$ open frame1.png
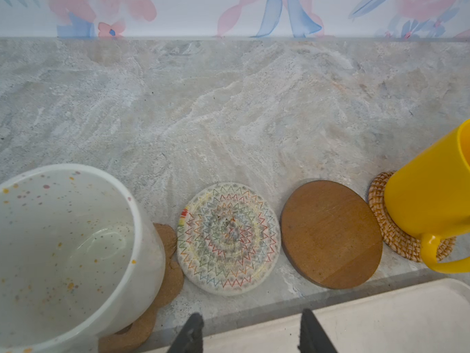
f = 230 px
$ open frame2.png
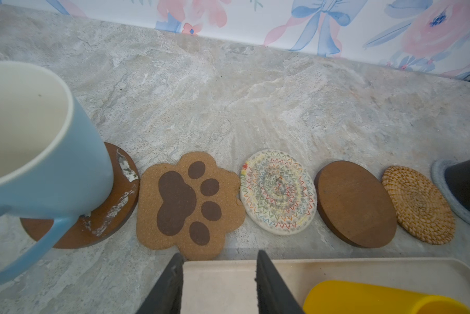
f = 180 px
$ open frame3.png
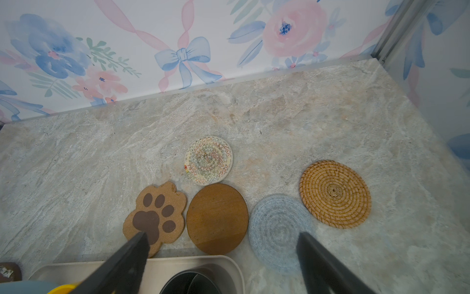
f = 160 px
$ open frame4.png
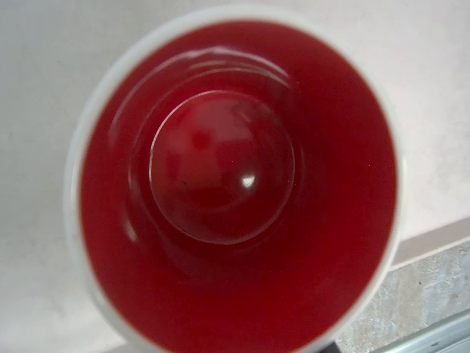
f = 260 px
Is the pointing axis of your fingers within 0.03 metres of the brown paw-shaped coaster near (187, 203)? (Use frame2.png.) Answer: No.
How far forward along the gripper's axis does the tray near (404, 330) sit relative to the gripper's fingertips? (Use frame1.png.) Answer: 0.076 metres in the pointing direction.
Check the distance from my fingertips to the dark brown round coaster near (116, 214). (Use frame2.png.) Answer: My estimate: 0.132 metres.
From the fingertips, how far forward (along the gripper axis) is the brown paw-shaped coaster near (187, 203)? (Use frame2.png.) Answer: Around 0.098 metres to go.
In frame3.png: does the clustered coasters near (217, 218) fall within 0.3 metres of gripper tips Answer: Yes.
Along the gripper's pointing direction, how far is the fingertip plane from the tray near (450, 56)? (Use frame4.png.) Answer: Looks like 0.112 metres.
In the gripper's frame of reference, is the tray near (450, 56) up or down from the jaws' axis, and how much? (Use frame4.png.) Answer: A correction of 0.076 metres up.
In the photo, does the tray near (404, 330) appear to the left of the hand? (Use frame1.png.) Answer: No.
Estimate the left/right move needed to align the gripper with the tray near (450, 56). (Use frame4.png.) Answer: My estimate is 0.125 metres right.
